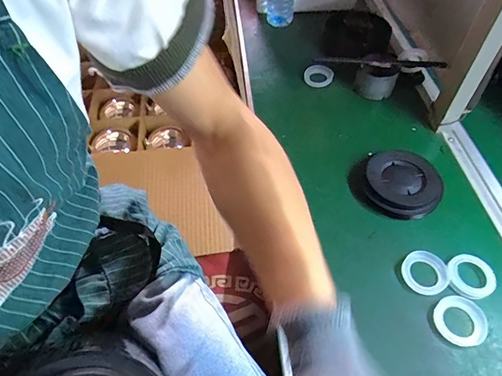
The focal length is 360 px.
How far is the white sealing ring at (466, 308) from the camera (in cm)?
43.8
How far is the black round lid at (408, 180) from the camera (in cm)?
54.4
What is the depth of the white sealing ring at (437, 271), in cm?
47.6
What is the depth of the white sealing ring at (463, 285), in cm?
47.2
